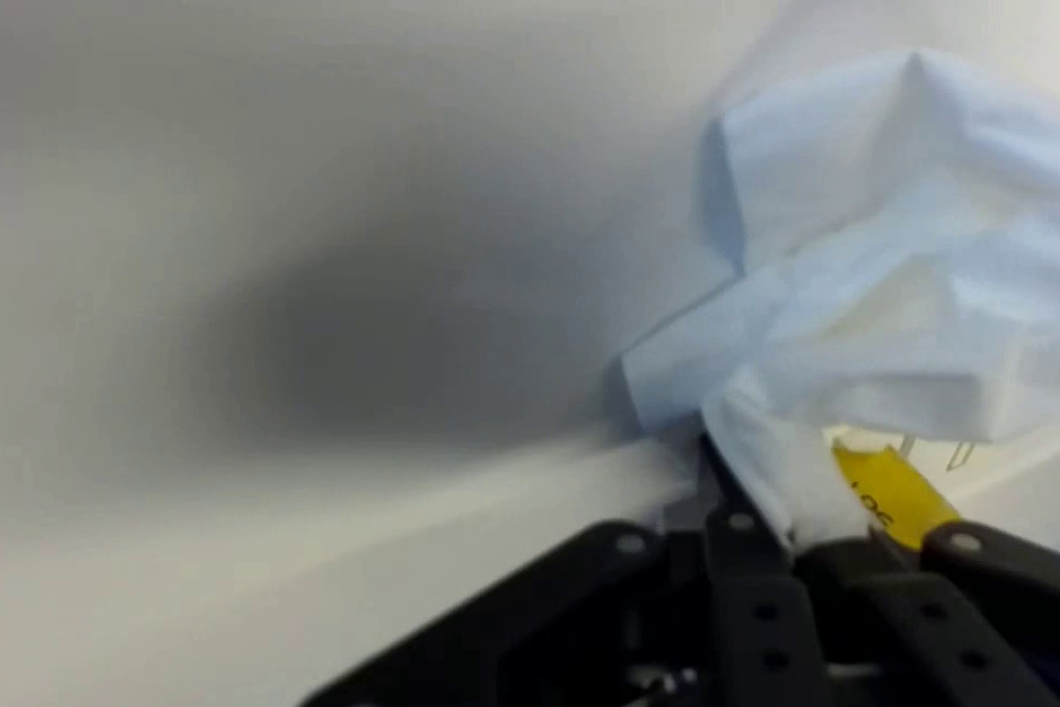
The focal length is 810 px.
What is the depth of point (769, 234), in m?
0.139
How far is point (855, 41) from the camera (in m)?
0.119
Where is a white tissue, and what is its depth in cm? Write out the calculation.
Location: (967, 223)
Edge pixels: (737, 475), (1033, 92)
Size in the image = √((1033 − 737)² + (475 − 92)²) = 484 px
Real size ≈ 8.2 cm
Distance = focal length × real size / size in the image = 810 × 8.2 / 484 = 13.7 cm
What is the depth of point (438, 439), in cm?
13.4
